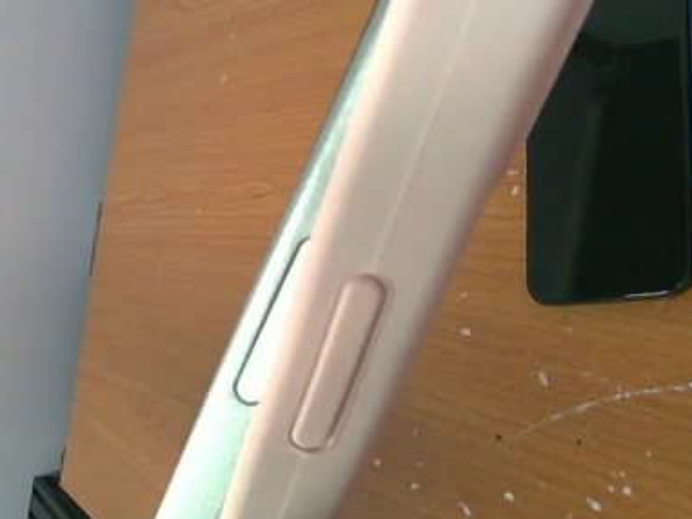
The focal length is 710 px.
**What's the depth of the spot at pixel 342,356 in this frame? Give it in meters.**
I'd estimate 0.069 meters.

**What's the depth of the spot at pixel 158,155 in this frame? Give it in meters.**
I'd estimate 0.653 meters.

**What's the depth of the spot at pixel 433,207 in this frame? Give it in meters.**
I'd estimate 0.066 meters.

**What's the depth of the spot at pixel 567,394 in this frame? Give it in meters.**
I'd estimate 0.307 meters.

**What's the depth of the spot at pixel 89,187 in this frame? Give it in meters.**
I'd estimate 0.813 meters.

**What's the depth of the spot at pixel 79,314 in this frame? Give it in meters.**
I'd estimate 0.816 meters.

